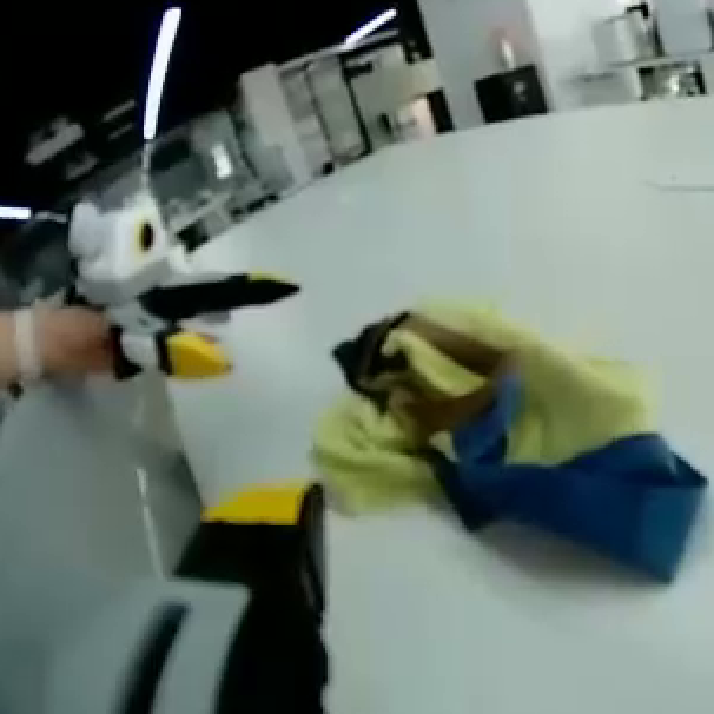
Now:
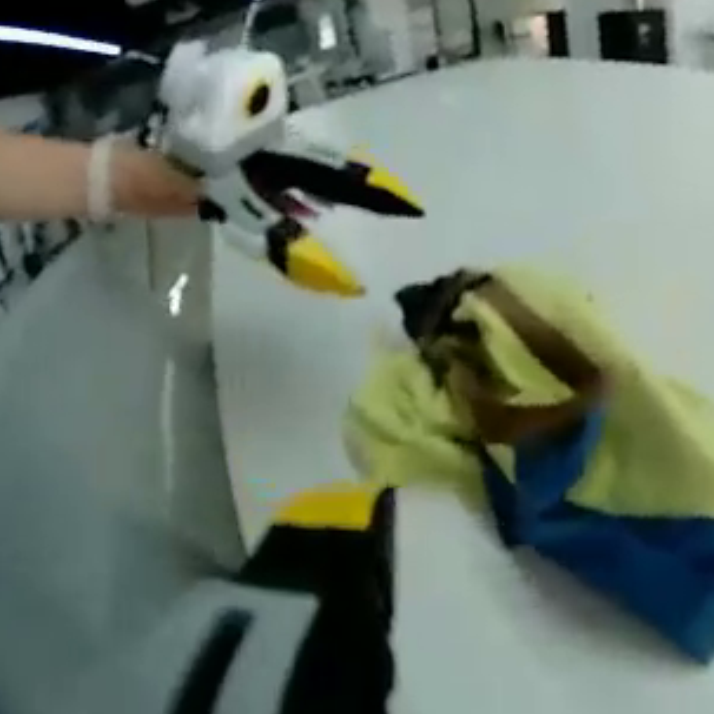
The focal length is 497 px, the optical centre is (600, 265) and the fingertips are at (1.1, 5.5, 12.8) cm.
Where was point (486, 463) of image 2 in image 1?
[434, 459]
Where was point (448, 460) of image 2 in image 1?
[402, 469]
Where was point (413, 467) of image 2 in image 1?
[376, 486]
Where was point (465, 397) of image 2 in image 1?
[406, 411]
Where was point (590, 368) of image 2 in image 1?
[500, 355]
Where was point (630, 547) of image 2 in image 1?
[562, 480]
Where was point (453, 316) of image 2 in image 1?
[382, 352]
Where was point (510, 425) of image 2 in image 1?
[442, 416]
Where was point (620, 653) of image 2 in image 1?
[586, 587]
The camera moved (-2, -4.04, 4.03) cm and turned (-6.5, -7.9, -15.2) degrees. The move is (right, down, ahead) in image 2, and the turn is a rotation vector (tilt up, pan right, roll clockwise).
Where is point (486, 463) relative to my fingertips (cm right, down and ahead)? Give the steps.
Match in image 1: (434, 459)
Lens distortion: significant, but it mostly cancels in the depth
Without the rotation = (434, 459) rotated by (6.5, 7.9, 15.2) degrees = (476, 353)
Shift in y = 353 − 463 = -110 px
Pixels from centre = 353 − 265 = 88 px
Depth = (focal length × move down − pixels from centre × move ahead) ÷ shift = (497 × (-4.04) − 88 × 4.03) ÷ (-110) = (-2007.88 − 354.64) ÷ (-110) = -2362.52 ÷ (-110) = 21.5 cm
Right of the camera ≈ -5.3 cm
Down from the camera ≈ 9.2 cm
From the fingertips = (right, down, depth) − fingertips = (-5.3, 9.2, 21.5) − (1.1, 5.5, 12.8) = (-6.4, 3.7, 8.7) cm
Between the fingers? no
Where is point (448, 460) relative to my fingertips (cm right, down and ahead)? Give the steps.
Match in image 1: (402, 469)
Lens distortion: significant, but it mostly cancels in the depth
Without the rotation = (402, 469) rotated by (6.5, 7.9, 15.2) degrees = (447, 353)
Shift in y = 353 − 460 = -107 px
Pixels from centre = 353 − 265 = 88 px
Depth = (focal length × move down − pixels from centre × move ahead) ÷ shift = (497 × (-4.04) − 88 × 4.03) ÷ (-107) = (-2007.88 − 354.64) ÷ (-107) = -2362.52 ÷ (-107) = 22.1 cm
Right of the camera ≈ -7.4 cm
Down from the camera ≈ 9.5 cm
From the fingertips = (right, down, depth) − fingertips = (-7.4, 9.5, 22.1) − (1.1, 5.5, 12.8) = (-8.5, 4.0, 9.3) cm
Between the fingers? no
